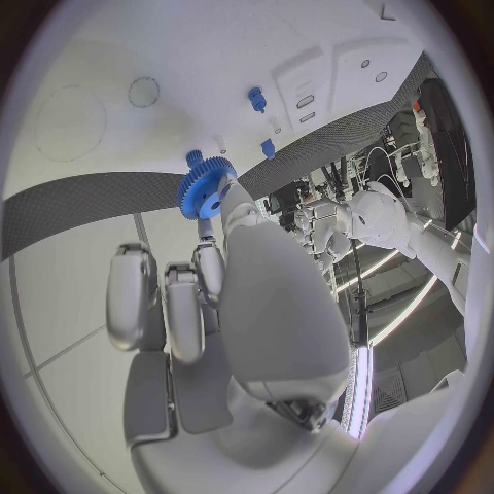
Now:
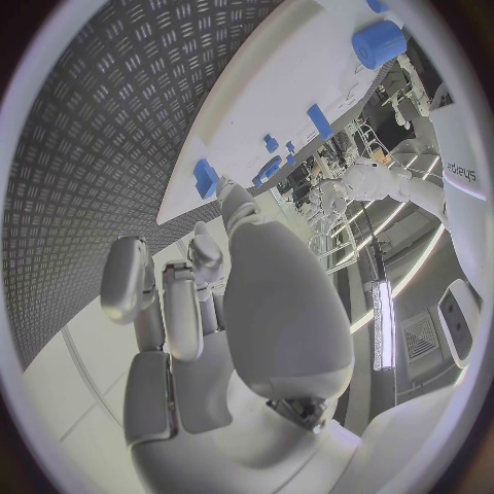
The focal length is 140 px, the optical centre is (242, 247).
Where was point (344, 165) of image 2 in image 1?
[341, 199]
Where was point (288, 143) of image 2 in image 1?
[258, 90]
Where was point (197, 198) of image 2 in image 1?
out of view
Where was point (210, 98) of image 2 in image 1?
out of view
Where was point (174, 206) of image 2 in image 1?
out of view
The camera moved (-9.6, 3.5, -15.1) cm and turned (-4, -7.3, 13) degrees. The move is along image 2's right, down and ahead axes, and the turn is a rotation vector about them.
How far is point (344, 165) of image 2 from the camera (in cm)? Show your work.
Same point in image 1: (341, 199)
Lens distortion: too large to triangulate
Estimated depth ~ 68.8 cm
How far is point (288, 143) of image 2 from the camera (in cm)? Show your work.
Same point in image 1: (258, 90)
Lens distortion: too large to triangulate
Estimated depth ~ 24.6 cm
